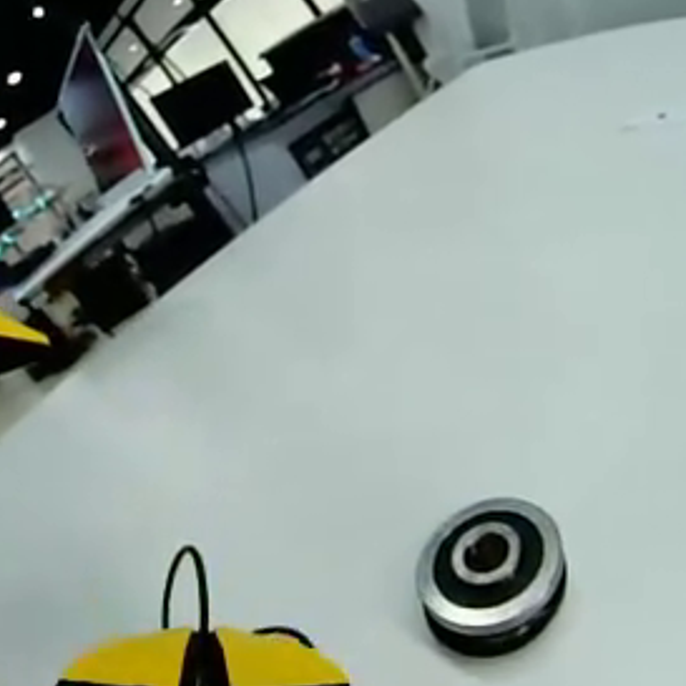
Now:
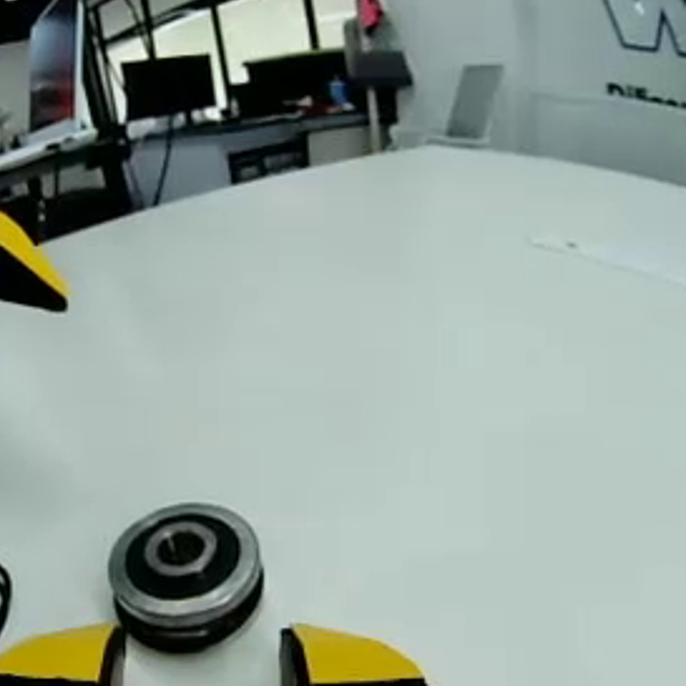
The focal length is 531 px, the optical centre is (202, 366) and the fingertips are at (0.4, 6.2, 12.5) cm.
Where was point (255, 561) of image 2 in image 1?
[557, 550]
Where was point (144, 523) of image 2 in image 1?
[442, 534]
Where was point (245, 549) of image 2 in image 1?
[546, 539]
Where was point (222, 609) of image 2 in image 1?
[539, 605]
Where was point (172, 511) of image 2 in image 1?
[465, 515]
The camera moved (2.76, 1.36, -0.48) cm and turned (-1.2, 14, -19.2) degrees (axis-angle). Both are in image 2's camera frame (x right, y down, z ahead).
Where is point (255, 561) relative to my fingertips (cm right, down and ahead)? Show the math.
Match in image 1: (557, 550)
Lens distortion: too large to triangulate
Estimated depth ≈ 13.3 cm
Right of the camera ≈ 1.4 cm
Down from the camera ≈ 5.1 cm
Offset = (right, down, depth) - fingertips = (1.4, 5.1, 13.3) - (0.4, 6.2, 12.5) = (1.0, -1.1, 0.8) cm
Between the fingers? maybe
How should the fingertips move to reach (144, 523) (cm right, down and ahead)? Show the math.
Match in image 1: (442, 534)
Lens distortion: too large to triangulate
Estimated depth ≈ 15.0 cm
Right of the camera ≈ -1.7 cm
Down from the camera ≈ 4.6 cm
Offset = (right, down, depth) - fingertips = (-1.7, 4.6, 15.0) - (0.4, 6.2, 12.5) = (-2.1, -1.6, 2.5) cm
Between the fingers? no
